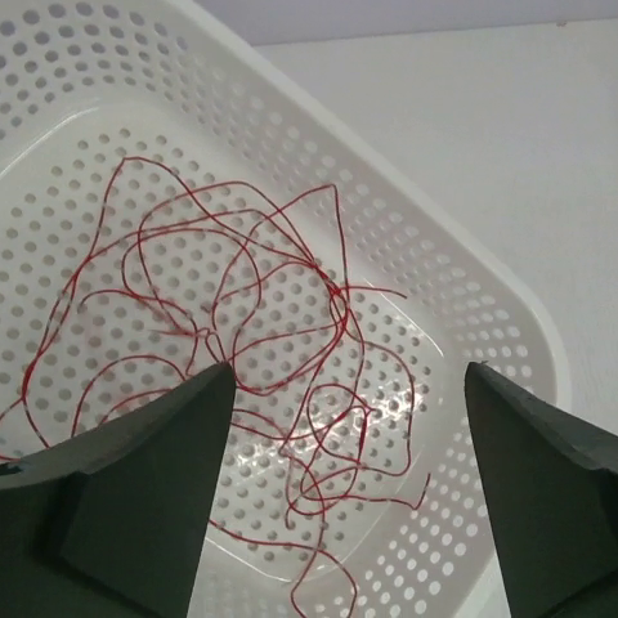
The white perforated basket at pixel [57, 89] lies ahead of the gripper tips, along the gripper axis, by 18.8 centimetres.
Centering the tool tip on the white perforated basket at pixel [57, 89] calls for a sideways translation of 16.1 centimetres left.
